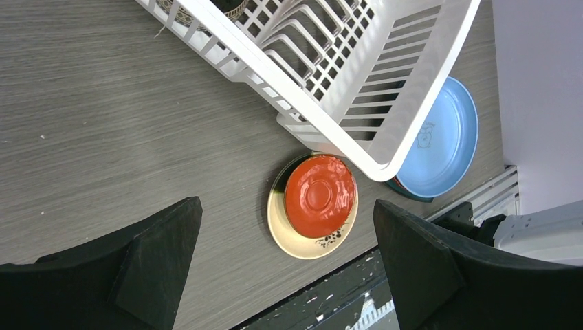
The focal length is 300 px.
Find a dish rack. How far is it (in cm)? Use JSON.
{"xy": [345, 61], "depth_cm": 43.3}
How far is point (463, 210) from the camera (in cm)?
61.2
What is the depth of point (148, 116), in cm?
32.1
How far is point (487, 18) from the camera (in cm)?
62.4
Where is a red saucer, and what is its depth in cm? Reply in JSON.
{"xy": [320, 187], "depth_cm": 41.8}
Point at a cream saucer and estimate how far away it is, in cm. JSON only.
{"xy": [304, 247], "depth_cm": 42.0}
